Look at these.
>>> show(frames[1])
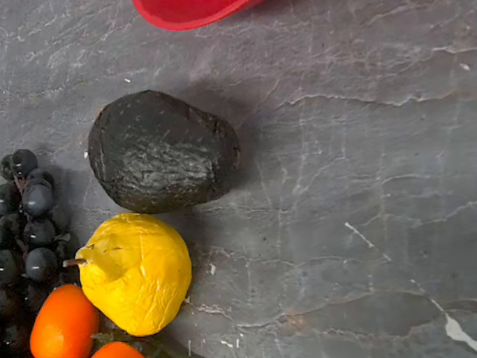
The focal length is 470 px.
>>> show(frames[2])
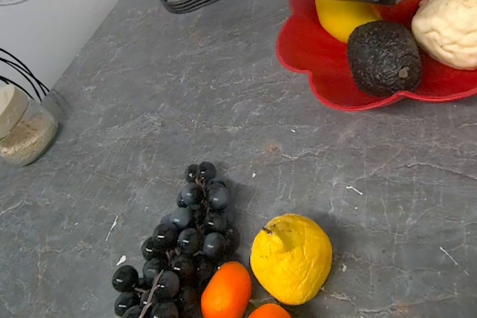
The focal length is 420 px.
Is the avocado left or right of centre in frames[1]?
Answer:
left
